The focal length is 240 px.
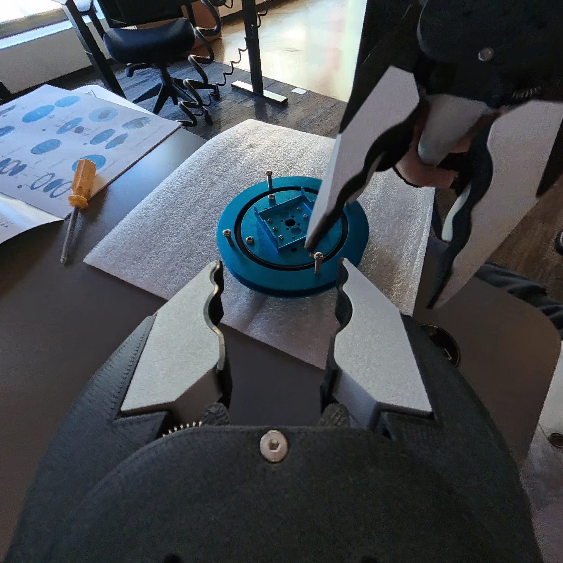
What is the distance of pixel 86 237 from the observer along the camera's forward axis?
238mm

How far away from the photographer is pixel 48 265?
222 millimetres

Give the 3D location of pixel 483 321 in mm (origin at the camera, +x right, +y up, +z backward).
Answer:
(146, -29, -170)

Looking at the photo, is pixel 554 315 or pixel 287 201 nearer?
pixel 287 201

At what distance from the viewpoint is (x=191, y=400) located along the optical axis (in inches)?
2.57

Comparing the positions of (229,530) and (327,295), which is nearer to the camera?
(229,530)

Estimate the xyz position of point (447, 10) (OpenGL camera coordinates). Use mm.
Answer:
(79, 129, -112)

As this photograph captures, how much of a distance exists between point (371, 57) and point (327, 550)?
0.187 metres

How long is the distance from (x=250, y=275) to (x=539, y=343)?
0.664 feet

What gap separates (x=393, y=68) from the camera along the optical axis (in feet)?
0.396

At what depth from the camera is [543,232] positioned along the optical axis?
1.073m

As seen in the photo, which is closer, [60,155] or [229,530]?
[229,530]

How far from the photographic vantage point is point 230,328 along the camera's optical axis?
0.179m

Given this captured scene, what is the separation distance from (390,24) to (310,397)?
609mm

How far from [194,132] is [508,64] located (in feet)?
6.515

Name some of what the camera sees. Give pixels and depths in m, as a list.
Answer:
- square blue bracket (283, 222): 0.189 m
- dark table (59, 304): 0.199 m
- white foam sheet (169, 220): 0.242 m
- blue round disc (235, 220): 0.196 m
- orange-handled screwdriver (81, 186): 0.258 m
- screw (317, 258): 0.154 m

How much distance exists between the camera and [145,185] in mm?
277

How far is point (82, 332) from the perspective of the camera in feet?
0.607
